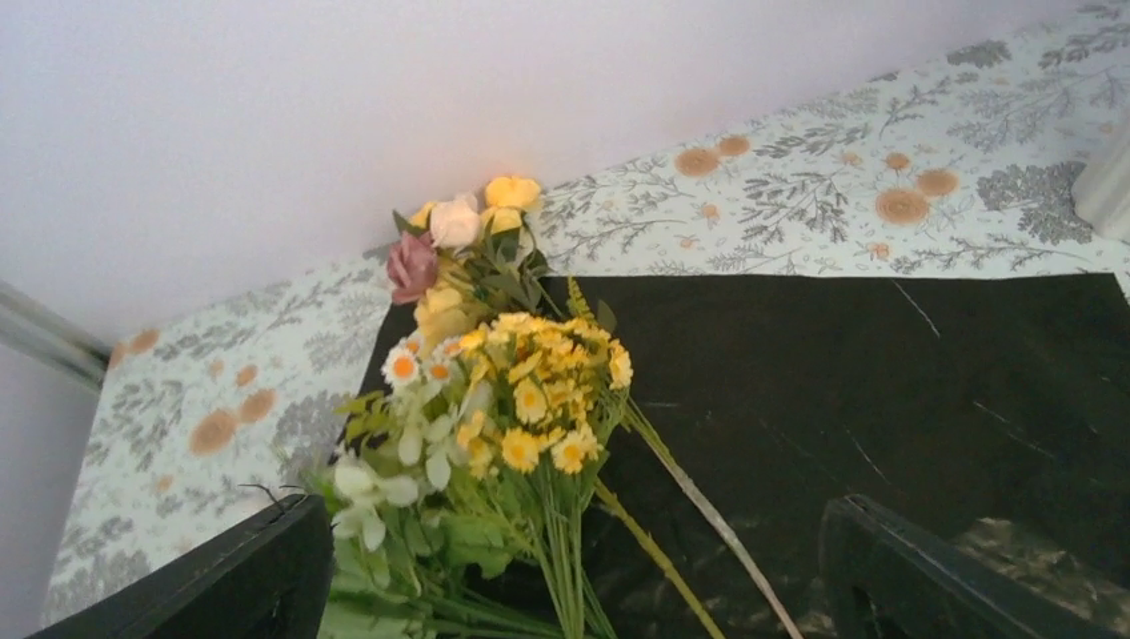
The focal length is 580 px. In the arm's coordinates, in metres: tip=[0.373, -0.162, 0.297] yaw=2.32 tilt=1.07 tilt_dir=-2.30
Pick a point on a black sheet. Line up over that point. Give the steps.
Black sheet: pixel (924, 393)
Going straight down, the gripper lands: below the picture
Offset right in the picture: about 0.186 m
Offset up in the picture: about 0.156 m
Picture right, in the arm's axes = (cos(yaw), sin(yaw)) = (cos(2.32), sin(2.32)) = (-0.681, 0.732)
Picture up, in the arm's axes = (-sin(yaw), cos(yaw)) = (-0.732, -0.681)
Move = offset right * picture right + offset up * picture up = 0.186 * (-0.681, 0.732) + 0.156 * (-0.732, -0.681) = (-0.241, 0.030) m
New position = tip + move = (0.373, -0.162) + (-0.241, 0.030) = (0.132, -0.132) m
Distance to move = sqrt((-0.241)^2 + 0.030^2) = 0.243 m
Lined up already (within 0.02 m)? 0.243 >= 0.02, so no
